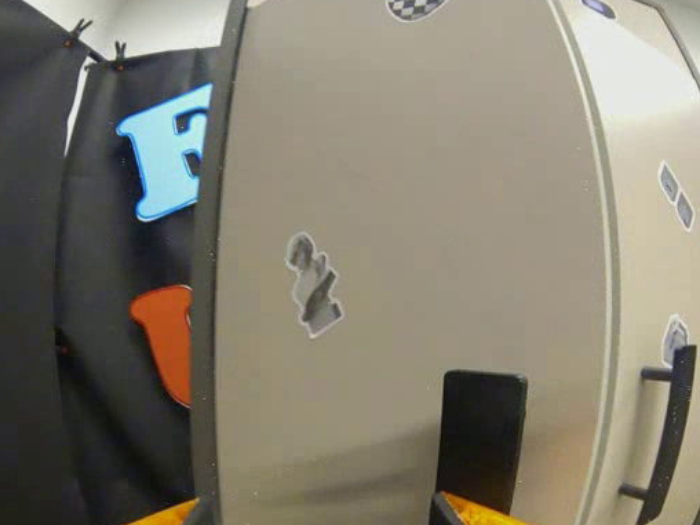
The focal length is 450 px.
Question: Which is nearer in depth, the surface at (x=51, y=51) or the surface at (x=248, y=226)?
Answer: The surface at (x=248, y=226).

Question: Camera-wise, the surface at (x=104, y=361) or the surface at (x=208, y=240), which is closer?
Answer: The surface at (x=208, y=240).

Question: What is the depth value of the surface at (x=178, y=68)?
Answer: 89 centimeters.

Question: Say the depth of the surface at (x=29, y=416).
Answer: 64 centimeters.

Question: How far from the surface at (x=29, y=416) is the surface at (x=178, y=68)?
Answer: 90 centimeters.

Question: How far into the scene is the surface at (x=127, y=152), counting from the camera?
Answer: 86 centimeters.

